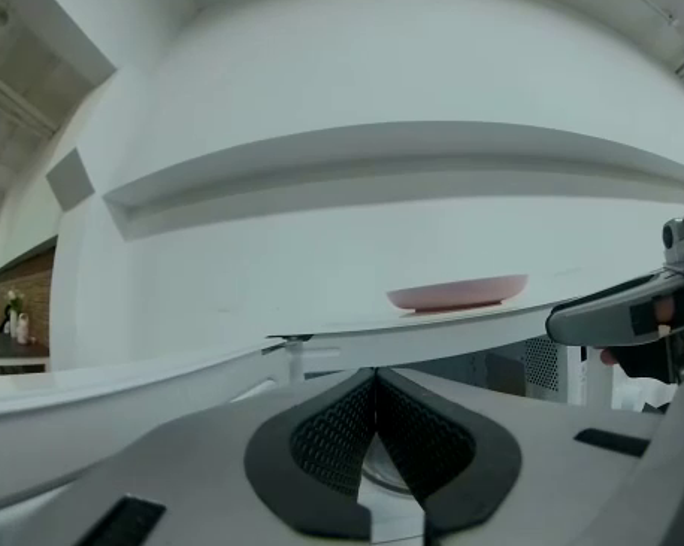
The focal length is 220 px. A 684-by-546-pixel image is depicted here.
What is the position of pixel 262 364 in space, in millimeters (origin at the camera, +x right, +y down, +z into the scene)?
(-50, 57, 135)

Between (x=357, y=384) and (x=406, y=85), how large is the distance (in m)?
0.732

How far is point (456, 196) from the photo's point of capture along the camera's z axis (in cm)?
61.2

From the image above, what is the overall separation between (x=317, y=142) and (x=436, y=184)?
383 mm

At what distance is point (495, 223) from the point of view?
58.4cm

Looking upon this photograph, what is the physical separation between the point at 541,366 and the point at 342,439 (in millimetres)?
289

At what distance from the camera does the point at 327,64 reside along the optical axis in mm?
555

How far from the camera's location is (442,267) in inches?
23.59

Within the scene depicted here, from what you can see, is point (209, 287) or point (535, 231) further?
point (209, 287)

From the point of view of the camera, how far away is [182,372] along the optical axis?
77mm

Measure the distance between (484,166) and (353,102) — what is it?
1.542 ft

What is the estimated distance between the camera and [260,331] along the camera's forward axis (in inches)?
26.27

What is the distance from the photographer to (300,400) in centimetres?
8.1

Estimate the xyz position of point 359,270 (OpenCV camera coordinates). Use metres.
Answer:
(0.048, -0.006, 0.638)

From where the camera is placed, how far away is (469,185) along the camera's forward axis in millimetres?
608

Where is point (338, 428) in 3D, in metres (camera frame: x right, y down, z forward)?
(-0.003, 0.061, 0.080)

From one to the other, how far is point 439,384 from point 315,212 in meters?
0.649

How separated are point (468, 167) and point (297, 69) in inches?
25.70

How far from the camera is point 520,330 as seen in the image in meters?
0.178

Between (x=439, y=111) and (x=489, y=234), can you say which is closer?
(x=439, y=111)
